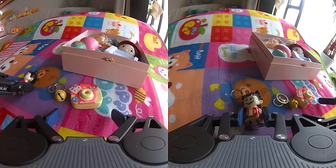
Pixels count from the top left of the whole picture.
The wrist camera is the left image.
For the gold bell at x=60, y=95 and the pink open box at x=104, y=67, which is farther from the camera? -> The pink open box is more distant.
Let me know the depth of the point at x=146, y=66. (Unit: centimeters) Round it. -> I'd estimate 16 centimeters.
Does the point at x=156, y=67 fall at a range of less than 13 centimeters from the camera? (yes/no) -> No.
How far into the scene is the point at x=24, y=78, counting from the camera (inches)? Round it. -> It's 7 inches away.
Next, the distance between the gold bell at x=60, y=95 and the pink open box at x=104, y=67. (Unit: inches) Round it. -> About 4 inches apart.
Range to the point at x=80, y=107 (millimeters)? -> I'd say 161 millimeters.
